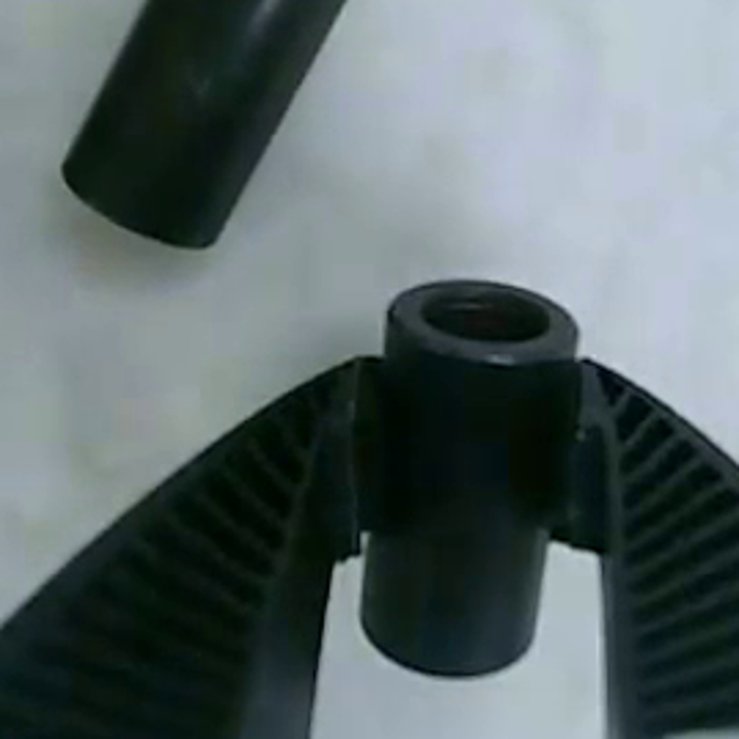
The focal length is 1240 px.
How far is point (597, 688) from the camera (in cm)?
15.5
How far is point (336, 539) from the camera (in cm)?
11.3
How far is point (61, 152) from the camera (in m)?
0.140
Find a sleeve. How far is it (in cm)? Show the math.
Position in the image: (460, 537)
Endpoints: (433, 673), (498, 282)
Apparent span = sqrt((498 - 433)^2 + (673 - 282)^2) = 396 px
Real span: about 4.0 cm
Depth = focal length * real span / apparent span = 1240 * 4.0 / 396 = 12.5 cm
